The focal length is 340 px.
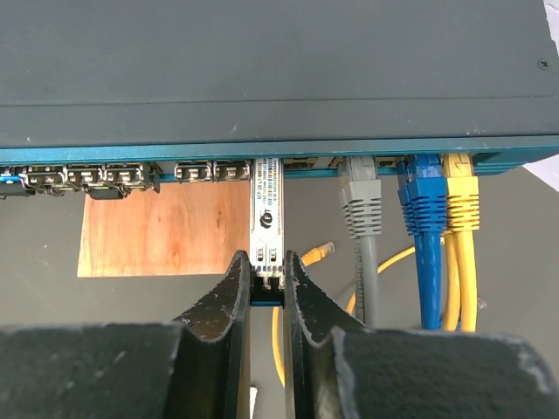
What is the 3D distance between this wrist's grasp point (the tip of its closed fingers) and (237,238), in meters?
0.26

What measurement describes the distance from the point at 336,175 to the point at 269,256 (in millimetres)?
56

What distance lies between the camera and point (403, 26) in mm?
137

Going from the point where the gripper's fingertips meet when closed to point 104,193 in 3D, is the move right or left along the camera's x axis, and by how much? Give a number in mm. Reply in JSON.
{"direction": "left", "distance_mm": 70}

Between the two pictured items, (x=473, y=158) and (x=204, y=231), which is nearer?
(x=473, y=158)

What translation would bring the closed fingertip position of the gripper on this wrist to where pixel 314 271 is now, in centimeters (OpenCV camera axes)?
(4.6, 4.9, 25.8)

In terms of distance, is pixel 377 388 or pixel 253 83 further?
pixel 253 83

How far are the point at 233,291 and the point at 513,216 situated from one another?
45.4 cm

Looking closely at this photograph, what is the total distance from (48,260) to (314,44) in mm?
414

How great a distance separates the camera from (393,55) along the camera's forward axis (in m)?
0.14

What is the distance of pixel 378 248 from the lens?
0.41 metres

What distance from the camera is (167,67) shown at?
0.13 meters

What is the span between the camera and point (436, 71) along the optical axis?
5.31 inches

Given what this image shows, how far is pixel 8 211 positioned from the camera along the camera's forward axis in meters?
0.42

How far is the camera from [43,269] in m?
0.40

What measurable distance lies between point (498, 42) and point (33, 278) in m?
0.48

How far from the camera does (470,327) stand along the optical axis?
148 millimetres

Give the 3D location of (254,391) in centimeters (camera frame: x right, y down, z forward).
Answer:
(-2.7, 19.6, 37.2)

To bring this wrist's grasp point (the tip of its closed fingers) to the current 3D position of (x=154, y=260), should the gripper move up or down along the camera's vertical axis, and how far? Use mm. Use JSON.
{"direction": "down", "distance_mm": 36}

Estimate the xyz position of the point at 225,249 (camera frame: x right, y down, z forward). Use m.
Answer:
(-0.063, 0.043, 0.401)

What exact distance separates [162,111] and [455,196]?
0.394 ft

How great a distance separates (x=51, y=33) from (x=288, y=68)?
0.09 metres

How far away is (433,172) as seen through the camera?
140 mm

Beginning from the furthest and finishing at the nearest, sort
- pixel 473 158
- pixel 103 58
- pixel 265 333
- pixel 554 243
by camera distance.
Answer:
pixel 554 243 > pixel 265 333 > pixel 473 158 > pixel 103 58

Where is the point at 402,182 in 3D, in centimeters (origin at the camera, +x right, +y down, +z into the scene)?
(5.6, -1.3, 15.4)

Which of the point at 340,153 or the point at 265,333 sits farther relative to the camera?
the point at 265,333

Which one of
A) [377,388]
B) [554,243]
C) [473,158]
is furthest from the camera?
[554,243]
